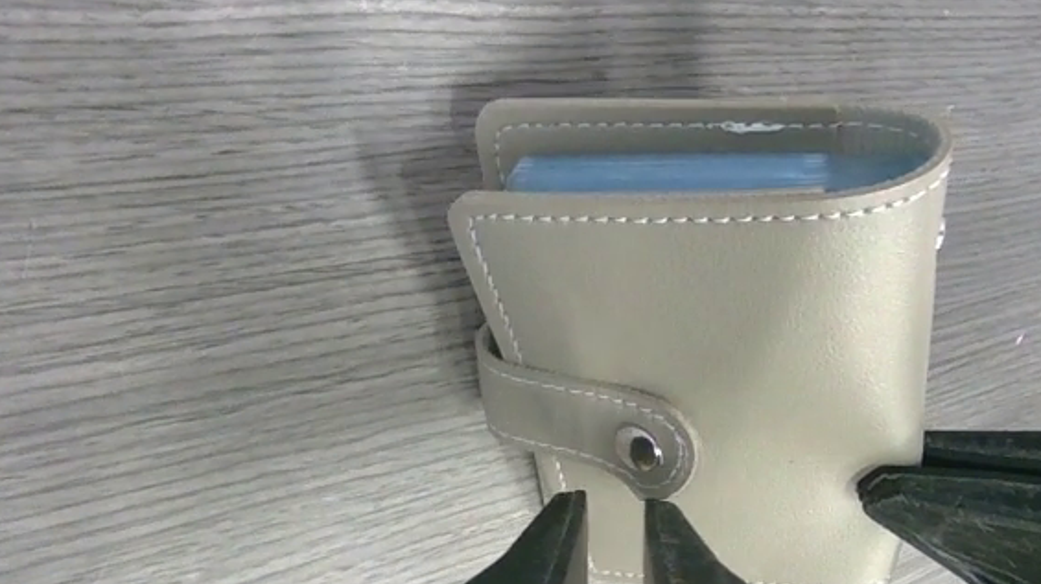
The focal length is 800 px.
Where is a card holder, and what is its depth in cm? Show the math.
Pixel: (702, 339)
Opposite edges: (487, 324), (928, 354)
Apparent size = sqrt((928 - 487)^2 + (354 - 324)^2) = 442 px
True size: about 7.6 cm
Distance = focal length * true size / apparent size = 800 * 7.6 / 442 = 13.8 cm
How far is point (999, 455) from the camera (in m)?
0.144
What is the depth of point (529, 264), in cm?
12.8
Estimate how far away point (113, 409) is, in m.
0.130
